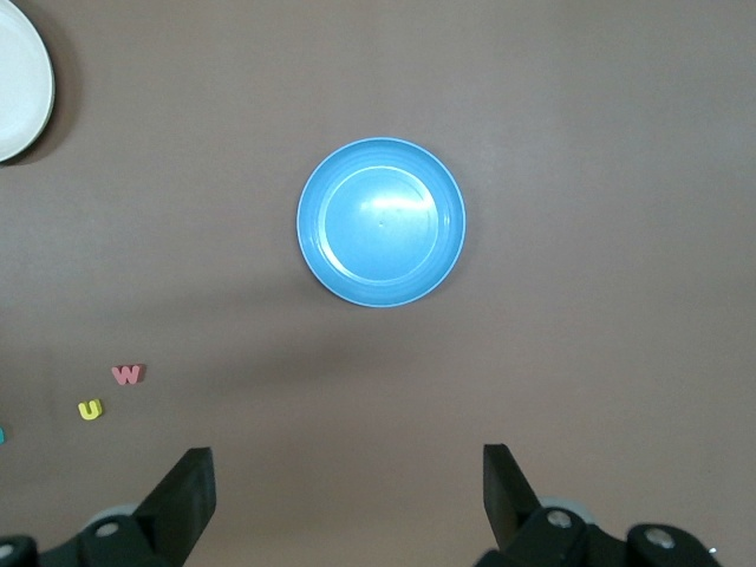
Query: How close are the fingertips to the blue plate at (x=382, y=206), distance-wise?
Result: 41.4 centimetres
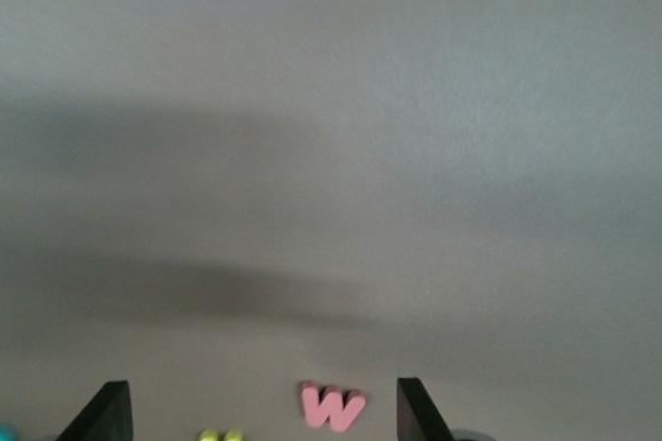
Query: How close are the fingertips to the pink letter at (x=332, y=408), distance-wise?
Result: 10.4 centimetres
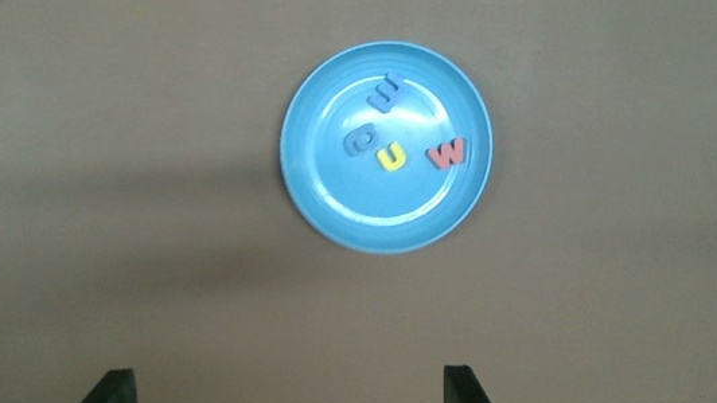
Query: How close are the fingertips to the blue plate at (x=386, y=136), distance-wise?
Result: 35.9 centimetres
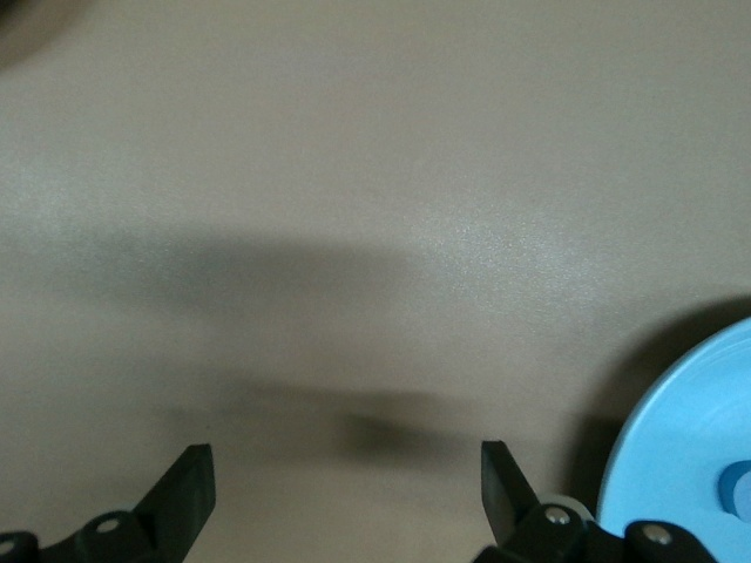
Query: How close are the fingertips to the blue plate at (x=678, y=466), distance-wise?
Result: 14.5 centimetres
